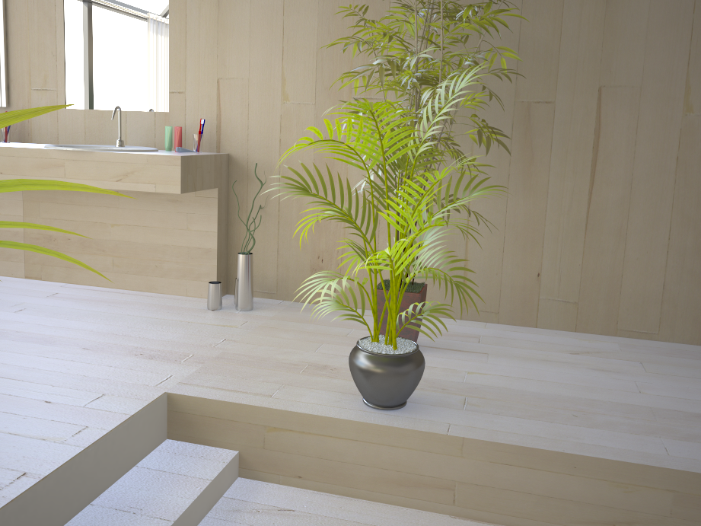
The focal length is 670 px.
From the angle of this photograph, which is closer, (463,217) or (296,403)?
(296,403)

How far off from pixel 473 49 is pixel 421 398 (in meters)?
1.72

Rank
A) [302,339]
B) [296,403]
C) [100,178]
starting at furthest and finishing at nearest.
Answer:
1. [100,178]
2. [302,339]
3. [296,403]

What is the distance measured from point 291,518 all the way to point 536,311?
68.1 inches

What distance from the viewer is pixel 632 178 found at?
10.2 feet

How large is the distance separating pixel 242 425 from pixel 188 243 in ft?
5.01

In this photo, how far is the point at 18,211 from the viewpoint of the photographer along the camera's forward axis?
3.81 m

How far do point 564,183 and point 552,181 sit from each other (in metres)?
0.06

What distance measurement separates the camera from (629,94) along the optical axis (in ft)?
10.0

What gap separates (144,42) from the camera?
11.8 feet

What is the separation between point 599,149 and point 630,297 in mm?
711

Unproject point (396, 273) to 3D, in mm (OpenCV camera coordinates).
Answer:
(144, 33, 2132)

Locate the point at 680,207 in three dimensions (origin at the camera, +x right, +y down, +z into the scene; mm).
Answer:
(1503, -254, 3082)

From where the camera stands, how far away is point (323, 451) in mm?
2230

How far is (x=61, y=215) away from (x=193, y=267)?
85 cm

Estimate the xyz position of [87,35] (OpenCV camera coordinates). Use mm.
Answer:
(-1464, -1264, 3666)

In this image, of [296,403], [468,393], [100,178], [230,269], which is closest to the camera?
[296,403]

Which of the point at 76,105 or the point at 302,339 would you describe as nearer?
the point at 302,339

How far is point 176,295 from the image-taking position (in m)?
3.65

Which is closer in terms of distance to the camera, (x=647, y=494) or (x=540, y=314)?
(x=647, y=494)

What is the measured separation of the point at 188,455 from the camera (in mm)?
2263

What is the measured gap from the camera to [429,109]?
2.17 meters

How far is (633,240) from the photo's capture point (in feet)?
10.4
